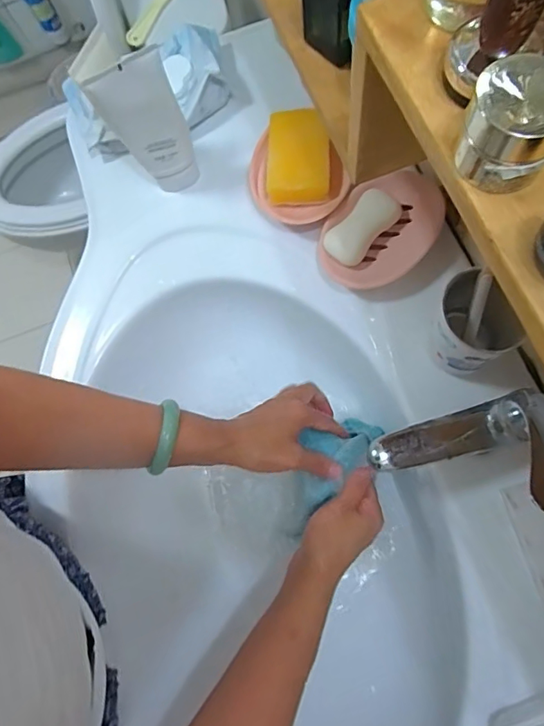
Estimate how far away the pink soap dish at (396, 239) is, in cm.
54.0
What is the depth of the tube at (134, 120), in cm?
53.8
